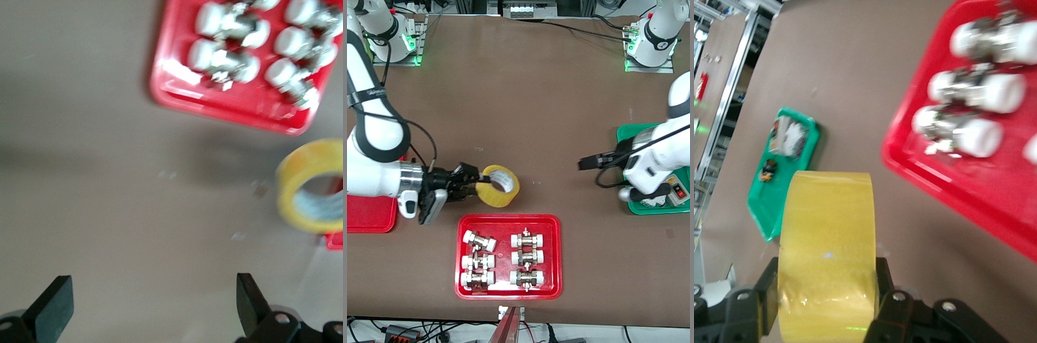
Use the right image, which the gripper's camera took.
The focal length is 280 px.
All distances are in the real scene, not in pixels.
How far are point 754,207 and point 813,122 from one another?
0.349 metres

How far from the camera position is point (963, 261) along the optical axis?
1.103 ft

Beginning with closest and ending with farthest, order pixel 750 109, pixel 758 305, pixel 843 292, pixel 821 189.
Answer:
pixel 758 305 < pixel 843 292 < pixel 821 189 < pixel 750 109

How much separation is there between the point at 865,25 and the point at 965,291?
0.567 m

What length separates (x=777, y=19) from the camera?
46.64 inches

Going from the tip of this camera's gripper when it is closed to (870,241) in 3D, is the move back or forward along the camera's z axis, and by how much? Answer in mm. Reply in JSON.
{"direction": "back", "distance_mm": 20}

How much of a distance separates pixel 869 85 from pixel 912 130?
0.580ft

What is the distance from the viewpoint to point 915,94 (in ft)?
1.410

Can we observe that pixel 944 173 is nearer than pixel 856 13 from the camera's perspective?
Yes

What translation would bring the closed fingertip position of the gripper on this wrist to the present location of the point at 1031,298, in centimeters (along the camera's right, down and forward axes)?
(18.3, 6.5, 11.6)

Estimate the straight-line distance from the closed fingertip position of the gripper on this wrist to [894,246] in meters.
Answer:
0.269

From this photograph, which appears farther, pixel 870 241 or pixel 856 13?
pixel 856 13

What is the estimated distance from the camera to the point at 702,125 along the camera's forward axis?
2175 millimetres

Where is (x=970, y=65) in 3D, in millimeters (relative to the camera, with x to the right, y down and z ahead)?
(142, -144, 383)

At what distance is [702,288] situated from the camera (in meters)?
0.815

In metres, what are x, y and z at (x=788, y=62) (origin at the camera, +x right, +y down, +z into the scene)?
(-0.268, -0.381, 0.949)

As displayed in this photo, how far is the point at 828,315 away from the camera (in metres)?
0.136

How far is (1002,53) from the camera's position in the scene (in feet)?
1.004

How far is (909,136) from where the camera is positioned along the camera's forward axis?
443mm

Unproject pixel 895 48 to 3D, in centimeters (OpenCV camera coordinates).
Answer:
(5.7, -23.2, 52.4)

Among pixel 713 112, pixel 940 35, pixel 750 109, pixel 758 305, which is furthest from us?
pixel 713 112

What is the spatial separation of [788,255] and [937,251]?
269mm

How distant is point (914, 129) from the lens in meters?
0.439

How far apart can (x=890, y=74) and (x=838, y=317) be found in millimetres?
463

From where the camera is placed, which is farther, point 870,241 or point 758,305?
point 870,241

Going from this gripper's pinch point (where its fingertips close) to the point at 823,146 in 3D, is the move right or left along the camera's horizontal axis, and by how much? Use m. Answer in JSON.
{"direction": "left", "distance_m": 0.079}

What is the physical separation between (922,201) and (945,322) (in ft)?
1.000
